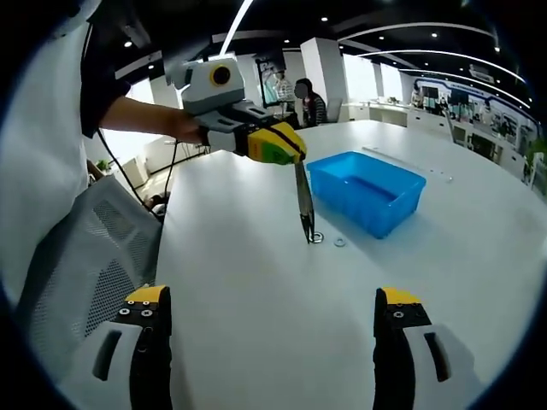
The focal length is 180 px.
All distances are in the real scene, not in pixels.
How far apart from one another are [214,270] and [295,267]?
3.83 inches

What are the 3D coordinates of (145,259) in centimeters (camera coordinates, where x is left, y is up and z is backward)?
(20.9, -8.1, -23.2)

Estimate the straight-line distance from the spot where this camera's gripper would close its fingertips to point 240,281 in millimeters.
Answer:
74

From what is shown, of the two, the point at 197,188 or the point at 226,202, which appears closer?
the point at 226,202

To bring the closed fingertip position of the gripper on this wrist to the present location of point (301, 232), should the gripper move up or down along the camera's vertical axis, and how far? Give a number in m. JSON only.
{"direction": "up", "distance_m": 0.031}

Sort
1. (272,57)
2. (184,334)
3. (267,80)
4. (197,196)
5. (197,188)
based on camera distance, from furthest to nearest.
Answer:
(267,80) > (272,57) > (197,188) > (197,196) > (184,334)

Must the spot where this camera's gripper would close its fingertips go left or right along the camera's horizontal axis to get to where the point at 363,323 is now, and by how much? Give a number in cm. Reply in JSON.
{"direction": "right", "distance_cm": 7.3}

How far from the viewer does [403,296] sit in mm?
77

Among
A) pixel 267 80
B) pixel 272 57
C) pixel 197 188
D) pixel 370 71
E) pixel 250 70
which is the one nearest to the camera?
pixel 197 188

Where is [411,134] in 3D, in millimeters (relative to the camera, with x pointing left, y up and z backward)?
(-657, 358, -627)

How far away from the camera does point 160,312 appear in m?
0.069

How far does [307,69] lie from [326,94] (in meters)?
0.913

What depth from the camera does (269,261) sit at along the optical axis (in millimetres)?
203

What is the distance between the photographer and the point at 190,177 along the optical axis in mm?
526

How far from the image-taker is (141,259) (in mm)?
223

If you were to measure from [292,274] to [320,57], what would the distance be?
4.585 metres

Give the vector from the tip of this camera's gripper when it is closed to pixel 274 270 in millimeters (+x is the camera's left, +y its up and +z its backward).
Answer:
(4, -6, -66)

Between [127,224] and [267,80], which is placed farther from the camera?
[267,80]

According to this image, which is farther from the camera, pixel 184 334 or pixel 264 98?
pixel 264 98

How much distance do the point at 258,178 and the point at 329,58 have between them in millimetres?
4536

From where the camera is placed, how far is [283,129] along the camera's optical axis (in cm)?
16.5

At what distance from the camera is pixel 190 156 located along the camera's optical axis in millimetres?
3846

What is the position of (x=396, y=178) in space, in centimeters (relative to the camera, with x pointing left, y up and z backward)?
(-20.1, 5.0, -24.8)

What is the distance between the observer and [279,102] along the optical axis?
1767 millimetres

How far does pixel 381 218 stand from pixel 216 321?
207 mm

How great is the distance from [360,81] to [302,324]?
18.818 feet

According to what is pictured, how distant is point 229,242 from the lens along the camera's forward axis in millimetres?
243
